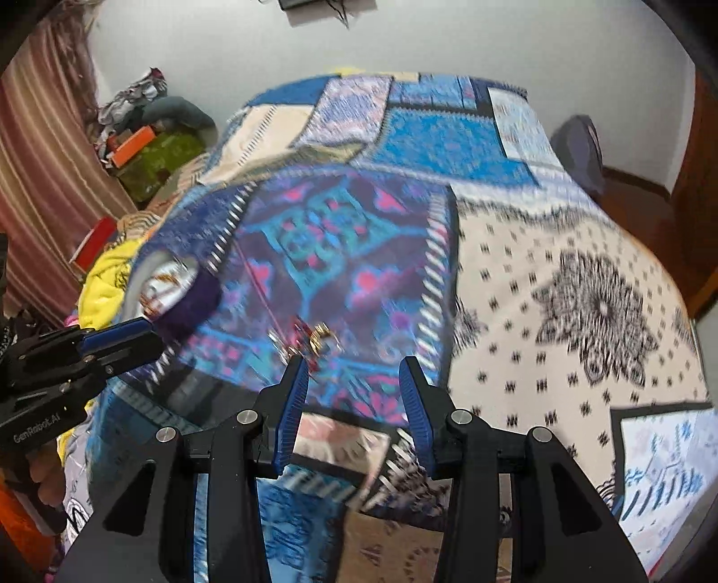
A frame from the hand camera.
[request] What's the range from the camera to the quilt near <560, 287> (centimeters)?
[reply] About 13.7 cm
[request] Work out how far the point at <283, 462> is from the camera's viewpoint. Report lengths in centimeters.
[reply] About 6.8 cm
[request] ok so the point at <545, 250> and the point at <334, 137>, which one is further away from the camera in this shot
[reply] The point at <334, 137>
[request] What distance is the point at <243, 118> from the camera at (centimeters)?
[reply] About 53.1 cm
[request] Is the point at <335, 266> less than 29 cm out from the lens? (yes/no)
[reply] Yes
